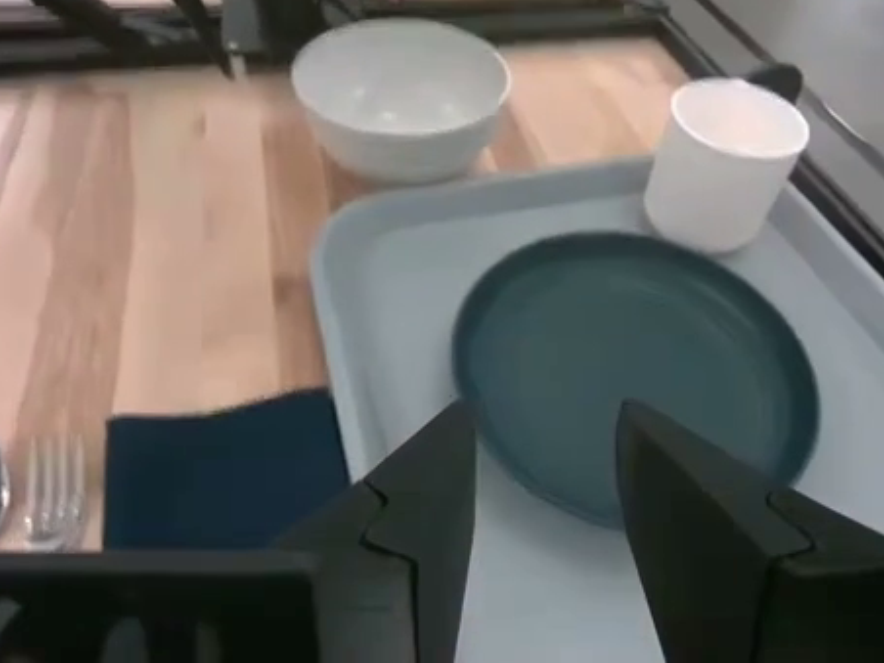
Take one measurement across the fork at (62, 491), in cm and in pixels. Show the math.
Real size ≈ 2.7 cm
Endpoints: (28, 491), (85, 491)
Size in the image = 85 - 28 = 57 px
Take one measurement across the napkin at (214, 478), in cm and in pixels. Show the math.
Real size ≈ 10.9 cm
Endpoints: (105, 494), (343, 460)
Size in the image = √((343 - 105)² + (494 - 460)²) = 240 px
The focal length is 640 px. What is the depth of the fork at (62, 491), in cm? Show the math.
Distance = focal length · real size / size in the image = 640 · 2.7 / 57 = 30.3 cm
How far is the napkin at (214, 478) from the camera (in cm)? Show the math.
Distance = focal length · real size / size in the image = 640 · 10.9 / 240 = 29.1 cm
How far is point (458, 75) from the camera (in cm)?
49.8
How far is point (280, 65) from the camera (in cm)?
58.3
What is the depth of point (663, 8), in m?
0.68
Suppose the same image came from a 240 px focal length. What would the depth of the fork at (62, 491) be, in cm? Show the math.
Distance = focal length · real size / size in the image = 240 · 2.7 / 57 = 11.4 cm
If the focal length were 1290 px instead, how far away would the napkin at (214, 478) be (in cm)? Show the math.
Distance = focal length · real size / size in the image = 1290 · 10.9 / 240 = 58.6 cm
